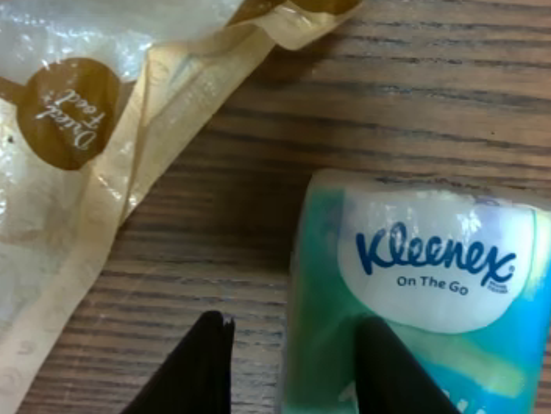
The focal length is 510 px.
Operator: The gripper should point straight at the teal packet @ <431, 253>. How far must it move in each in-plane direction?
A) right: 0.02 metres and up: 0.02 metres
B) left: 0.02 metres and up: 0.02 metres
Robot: A
